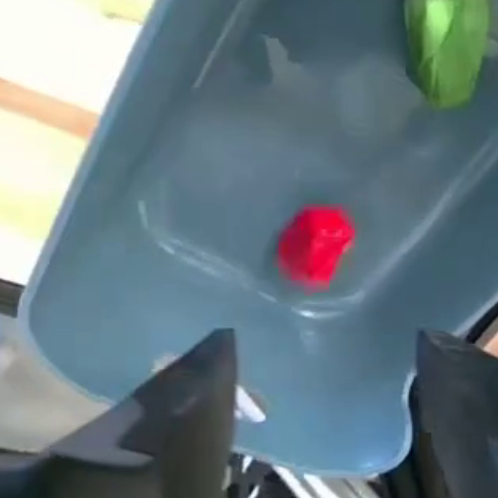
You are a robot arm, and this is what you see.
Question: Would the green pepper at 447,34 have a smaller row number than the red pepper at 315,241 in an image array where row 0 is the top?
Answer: yes

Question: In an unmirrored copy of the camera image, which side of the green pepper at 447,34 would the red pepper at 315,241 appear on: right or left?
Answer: left

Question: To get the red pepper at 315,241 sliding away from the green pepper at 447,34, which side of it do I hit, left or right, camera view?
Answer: right

